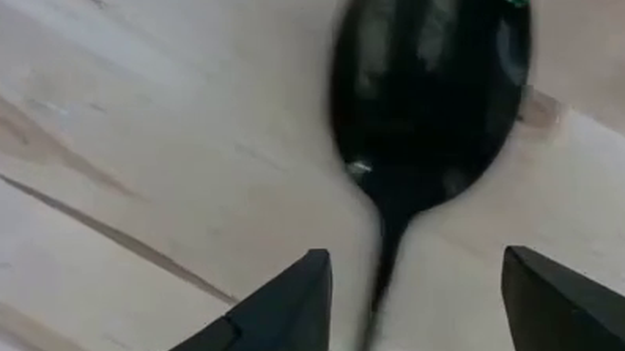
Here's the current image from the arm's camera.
Q: How far from the camera would you say pixel (71, 337) is?
A. 26 cm
B. 76 cm
C. 44 cm
D. 15 cm
A: D.
Q: Give the depth of pixel (490, 255) relative to the camera.
A. 7 cm
B. 13 cm
C. 4 cm
A: B.
Q: Which is closer to where the photo was taken from, pixel (266, 323) or pixel (180, 131)?
A. pixel (266, 323)
B. pixel (180, 131)
A: A.
Q: Range to pixel (288, 180)?
A. 19 cm
B. 13 cm
A: B.
